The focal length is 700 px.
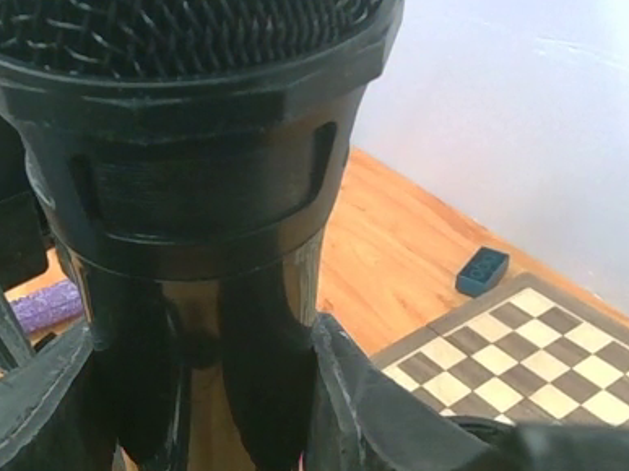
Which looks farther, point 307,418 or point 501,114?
point 501,114

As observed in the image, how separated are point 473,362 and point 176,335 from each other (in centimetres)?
56.6

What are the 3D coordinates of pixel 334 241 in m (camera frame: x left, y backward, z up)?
(-0.020, -0.841, -0.007)

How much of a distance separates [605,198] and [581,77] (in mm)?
119

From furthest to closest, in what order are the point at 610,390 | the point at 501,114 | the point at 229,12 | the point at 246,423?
the point at 501,114 > the point at 610,390 > the point at 246,423 > the point at 229,12

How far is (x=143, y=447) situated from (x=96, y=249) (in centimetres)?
5.0

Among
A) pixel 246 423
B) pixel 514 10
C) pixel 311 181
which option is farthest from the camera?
pixel 514 10

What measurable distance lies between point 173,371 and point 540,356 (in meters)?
0.588

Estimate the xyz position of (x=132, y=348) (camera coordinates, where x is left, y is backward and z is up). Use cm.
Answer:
(2.9, -10.7, -1.8)

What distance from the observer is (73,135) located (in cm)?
7.6

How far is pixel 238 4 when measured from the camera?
0.072 meters

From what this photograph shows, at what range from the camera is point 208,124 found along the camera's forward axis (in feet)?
0.248

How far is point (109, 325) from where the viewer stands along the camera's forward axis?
0.347 feet

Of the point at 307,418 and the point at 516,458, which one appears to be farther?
the point at 307,418

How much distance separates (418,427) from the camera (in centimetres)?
8.5

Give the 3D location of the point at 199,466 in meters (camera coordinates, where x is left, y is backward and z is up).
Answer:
(0.021, -0.123, -0.042)

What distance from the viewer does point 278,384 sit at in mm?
117

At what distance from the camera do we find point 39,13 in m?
0.069

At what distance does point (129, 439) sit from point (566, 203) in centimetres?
69.0

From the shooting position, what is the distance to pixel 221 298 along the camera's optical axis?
98mm

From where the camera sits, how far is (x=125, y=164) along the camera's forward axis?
0.079 metres

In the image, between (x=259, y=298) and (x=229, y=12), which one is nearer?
(x=229, y=12)

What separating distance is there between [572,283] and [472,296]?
11.0 cm
